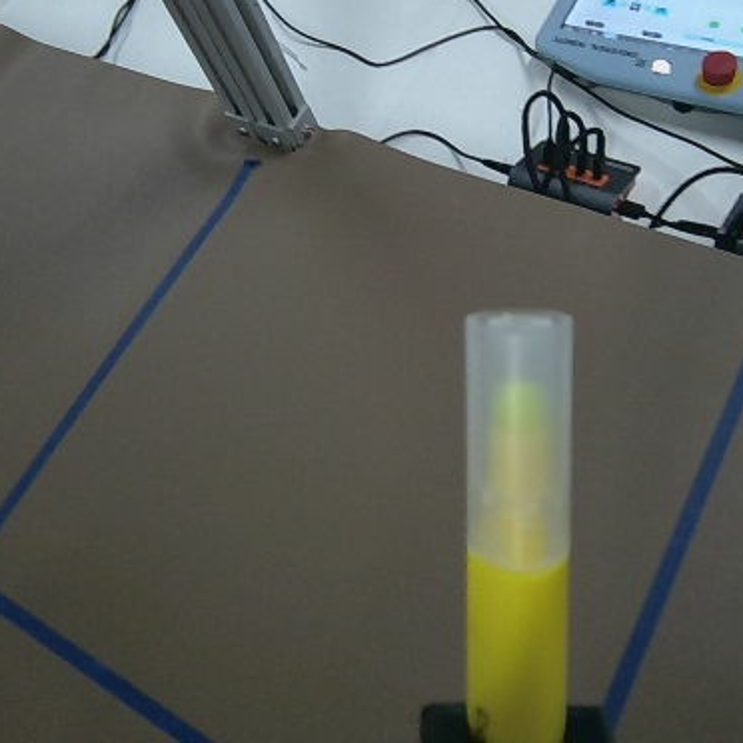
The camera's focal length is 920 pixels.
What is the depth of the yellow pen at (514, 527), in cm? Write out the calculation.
True size ~ 1.5 cm
Endpoints: (468, 527), (568, 527)
Size in the image = 568 - 468 = 100 px
Depth = focal length * true size / size in the image = 920 * 1.5 / 100 = 13.8 cm
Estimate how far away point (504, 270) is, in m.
0.64
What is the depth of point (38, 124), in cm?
87.1
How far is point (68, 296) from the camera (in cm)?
72.6
